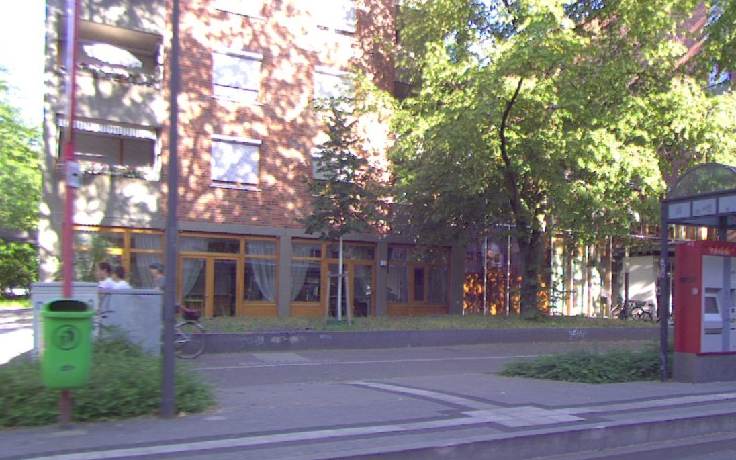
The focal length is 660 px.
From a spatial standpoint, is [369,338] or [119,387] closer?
[119,387]

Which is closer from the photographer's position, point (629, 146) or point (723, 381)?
point (723, 381)

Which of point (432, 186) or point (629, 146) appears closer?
point (629, 146)

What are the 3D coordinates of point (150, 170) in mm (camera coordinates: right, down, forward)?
(-7753, -1992, 24908)

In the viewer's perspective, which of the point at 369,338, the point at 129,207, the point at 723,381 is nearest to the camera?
the point at 723,381

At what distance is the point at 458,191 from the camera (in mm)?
24322

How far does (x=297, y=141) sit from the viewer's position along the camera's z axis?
83.6ft

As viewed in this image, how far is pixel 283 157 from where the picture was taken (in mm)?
25203

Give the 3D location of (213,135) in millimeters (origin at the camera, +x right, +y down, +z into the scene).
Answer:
(-5402, -3144, 24311)

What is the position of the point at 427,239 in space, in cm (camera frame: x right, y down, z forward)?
(215, 33, 2363)

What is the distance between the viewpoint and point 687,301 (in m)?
9.03

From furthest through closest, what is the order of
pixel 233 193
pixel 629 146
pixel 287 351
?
pixel 233 193 > pixel 629 146 > pixel 287 351

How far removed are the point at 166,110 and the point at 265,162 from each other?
18.3 m

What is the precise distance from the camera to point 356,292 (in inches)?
1042

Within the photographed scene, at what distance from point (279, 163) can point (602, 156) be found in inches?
455

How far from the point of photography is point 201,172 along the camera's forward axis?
23904 millimetres

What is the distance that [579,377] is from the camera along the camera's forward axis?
8.88 metres

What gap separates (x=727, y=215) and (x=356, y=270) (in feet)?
58.0

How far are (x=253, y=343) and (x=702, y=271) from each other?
937 centimetres

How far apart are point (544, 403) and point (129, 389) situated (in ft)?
13.6

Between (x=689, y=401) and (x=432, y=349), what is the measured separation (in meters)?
7.83

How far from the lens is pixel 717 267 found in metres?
9.15

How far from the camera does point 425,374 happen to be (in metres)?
9.78
